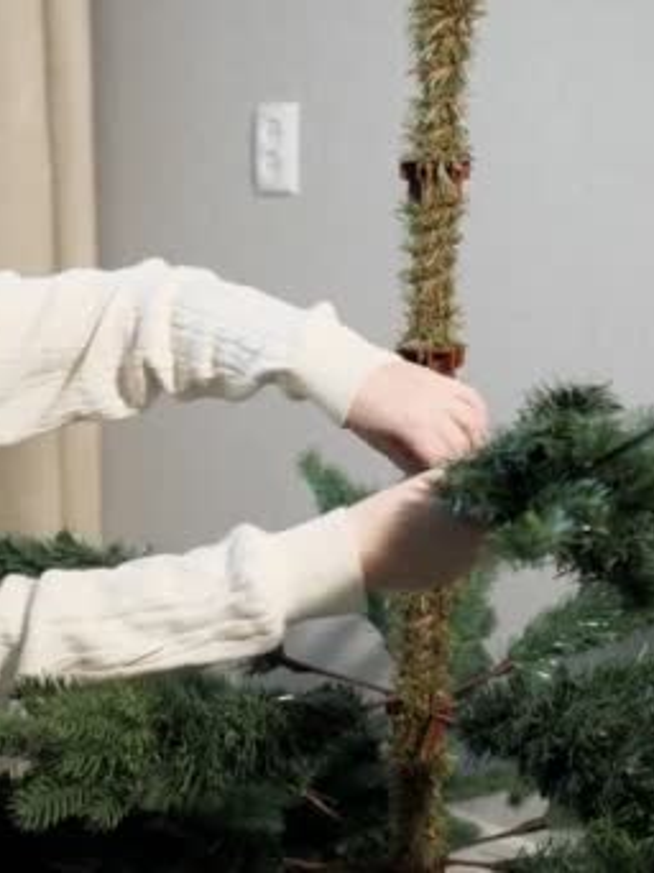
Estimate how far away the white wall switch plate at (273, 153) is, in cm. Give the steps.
Edges: (278, 101), (277, 195)
Physical size: about 10.1 cm
Size in pixels = sqrt((278 - 277)^2 + (195 - 101)^2) = 94 px
Focal length: about 1550 px
Distance = focal length * physical size / size in pixels = 1550 * 10.1 / 94 = 166.5 cm
